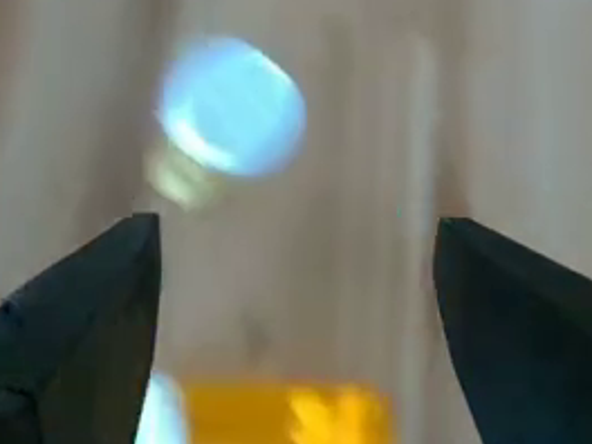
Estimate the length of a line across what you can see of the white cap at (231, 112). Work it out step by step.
Actual size ≈ 2.7 cm
Opposite edges: (196, 159), (270, 61)
Apparent size = sqrt((270 - 196)^2 + (159 - 61)^2) = 123 px
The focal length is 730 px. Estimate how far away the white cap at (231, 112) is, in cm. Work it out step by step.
Depth = focal length * actual size / apparent size = 730 * 2.7 / 123 = 16.0 cm
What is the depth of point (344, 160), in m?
0.226
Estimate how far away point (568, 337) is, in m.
0.072
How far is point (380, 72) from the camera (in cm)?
23.8
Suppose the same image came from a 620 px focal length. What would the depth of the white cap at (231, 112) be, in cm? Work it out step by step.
Depth = focal length * actual size / apparent size = 620 * 2.7 / 123 = 13.6 cm
